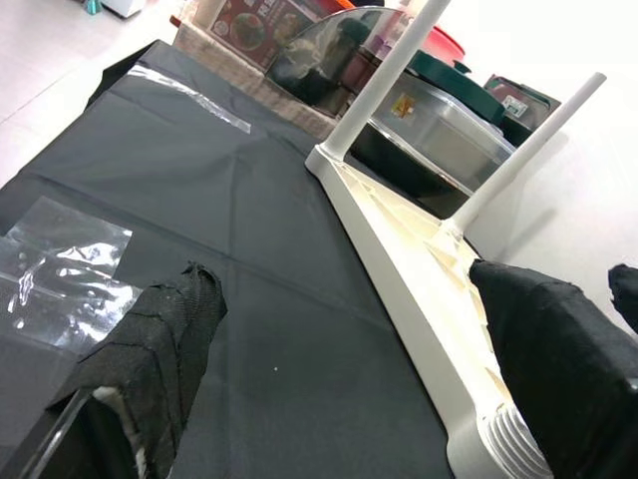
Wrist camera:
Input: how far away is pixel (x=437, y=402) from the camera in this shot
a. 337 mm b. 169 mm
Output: a. 337 mm
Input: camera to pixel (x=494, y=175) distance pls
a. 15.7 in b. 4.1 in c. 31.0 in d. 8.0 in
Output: c. 31.0 in
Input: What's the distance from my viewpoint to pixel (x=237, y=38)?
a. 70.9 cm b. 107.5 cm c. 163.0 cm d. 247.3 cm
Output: b. 107.5 cm
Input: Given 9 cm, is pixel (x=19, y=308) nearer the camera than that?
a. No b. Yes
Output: a. No
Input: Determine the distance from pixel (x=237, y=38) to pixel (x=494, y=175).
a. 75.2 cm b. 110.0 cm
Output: a. 75.2 cm
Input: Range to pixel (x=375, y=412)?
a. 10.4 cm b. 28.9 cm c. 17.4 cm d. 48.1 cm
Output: b. 28.9 cm
